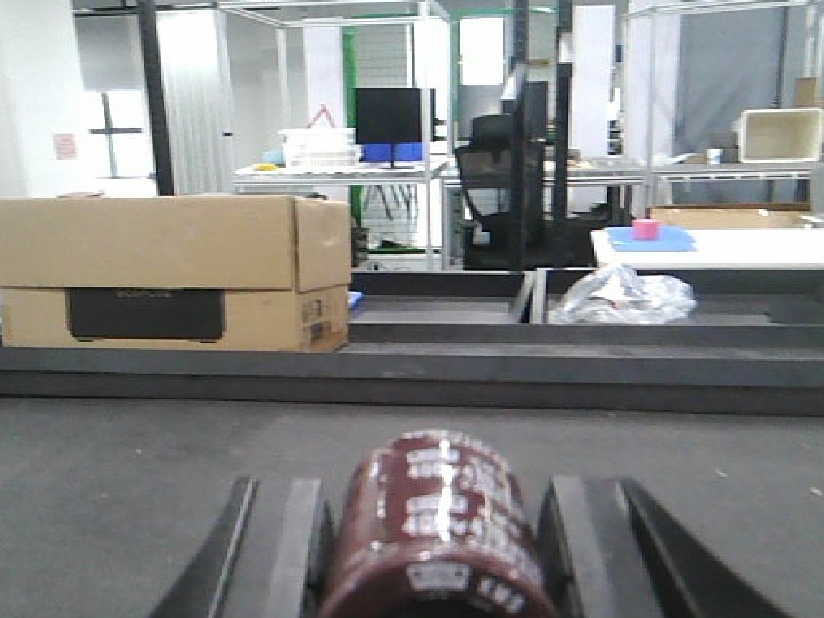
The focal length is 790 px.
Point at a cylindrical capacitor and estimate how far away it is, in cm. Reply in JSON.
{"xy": [435, 588], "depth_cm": 8.8}
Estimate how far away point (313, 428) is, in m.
0.987
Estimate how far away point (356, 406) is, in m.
1.050
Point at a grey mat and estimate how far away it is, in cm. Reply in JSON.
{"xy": [85, 492], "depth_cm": 85.6}
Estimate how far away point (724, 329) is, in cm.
114.9
